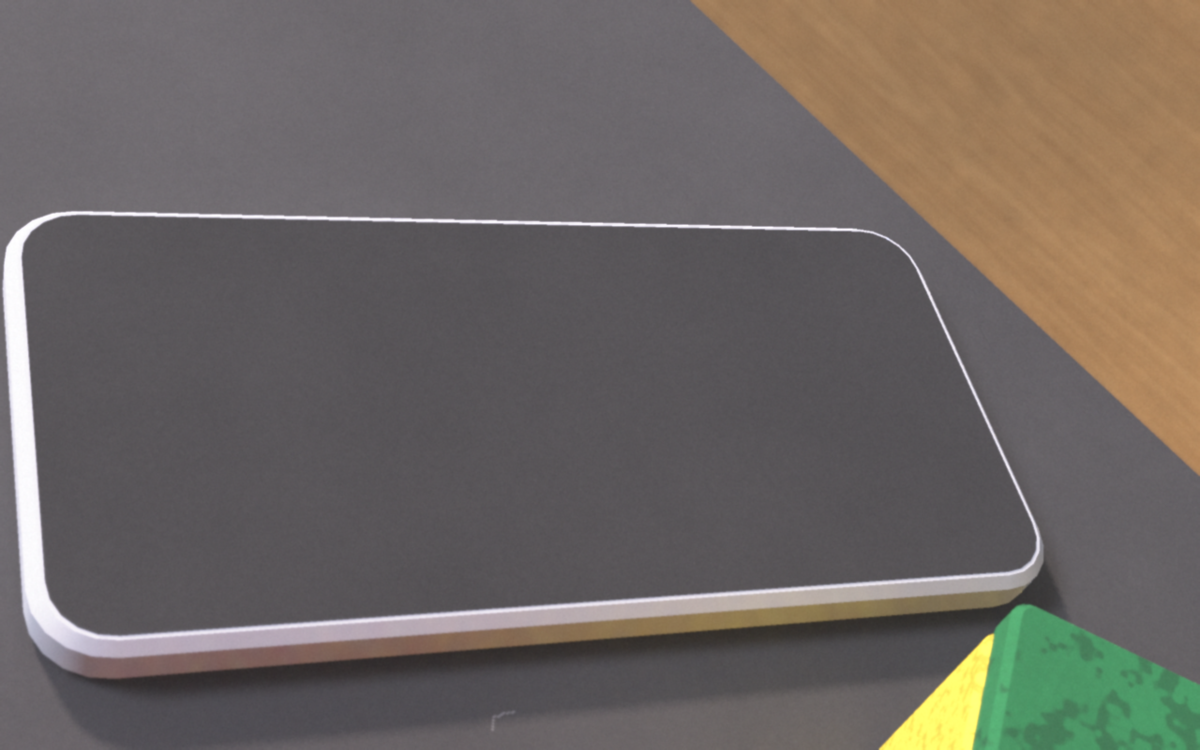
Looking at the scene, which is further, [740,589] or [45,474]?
[740,589]

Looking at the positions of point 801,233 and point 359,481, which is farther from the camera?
point 801,233

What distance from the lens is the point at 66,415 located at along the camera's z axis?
20.9cm

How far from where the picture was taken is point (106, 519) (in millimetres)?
201

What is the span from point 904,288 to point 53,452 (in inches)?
5.31

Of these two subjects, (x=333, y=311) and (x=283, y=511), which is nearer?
(x=283, y=511)

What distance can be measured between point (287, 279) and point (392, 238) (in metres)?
0.018

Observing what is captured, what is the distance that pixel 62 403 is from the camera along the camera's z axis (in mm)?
210

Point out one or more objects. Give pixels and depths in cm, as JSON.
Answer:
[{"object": "phone", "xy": [482, 437], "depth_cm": 22.6}]

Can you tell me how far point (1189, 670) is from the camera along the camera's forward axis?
0.250m

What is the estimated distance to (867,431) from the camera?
0.249 m

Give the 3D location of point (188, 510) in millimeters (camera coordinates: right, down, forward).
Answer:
(-50, 17, 206)

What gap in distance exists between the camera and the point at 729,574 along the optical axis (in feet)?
0.738

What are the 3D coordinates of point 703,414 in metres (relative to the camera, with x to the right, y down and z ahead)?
(0.015, 0.006, 0.241)

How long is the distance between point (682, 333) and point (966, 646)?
61 millimetres

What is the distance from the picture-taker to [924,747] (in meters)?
0.203

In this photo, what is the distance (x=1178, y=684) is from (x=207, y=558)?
0.115 m

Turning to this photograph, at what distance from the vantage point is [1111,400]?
0.282 meters
